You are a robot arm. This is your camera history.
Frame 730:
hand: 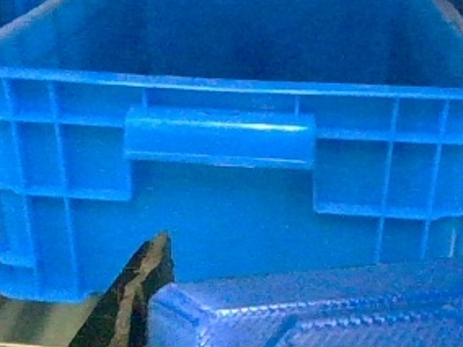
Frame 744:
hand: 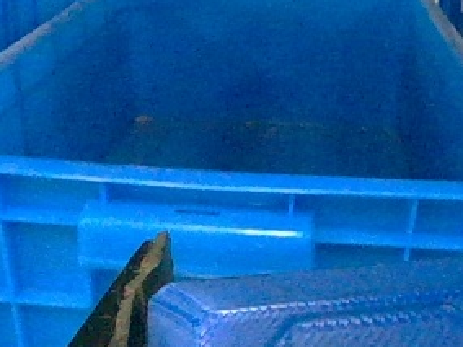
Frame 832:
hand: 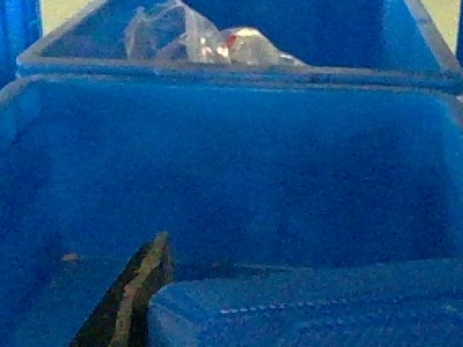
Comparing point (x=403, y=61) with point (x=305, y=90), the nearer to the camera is point (x=305, y=90).
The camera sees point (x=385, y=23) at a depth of 82.9 centimetres.
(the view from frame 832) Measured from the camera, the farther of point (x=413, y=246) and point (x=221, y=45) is point (x=221, y=45).
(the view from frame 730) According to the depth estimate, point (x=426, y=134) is 34.5 centimetres from the camera.
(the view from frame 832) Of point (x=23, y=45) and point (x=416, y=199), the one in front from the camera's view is point (x=416, y=199).
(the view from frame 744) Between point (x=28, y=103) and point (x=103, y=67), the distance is 16.7 centimetres.
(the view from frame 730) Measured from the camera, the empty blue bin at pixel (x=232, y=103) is 34.6 centimetres away.
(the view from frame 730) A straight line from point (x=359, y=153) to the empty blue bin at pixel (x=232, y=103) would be 7.4 centimetres long.
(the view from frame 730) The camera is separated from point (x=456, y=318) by 7.3 centimetres.
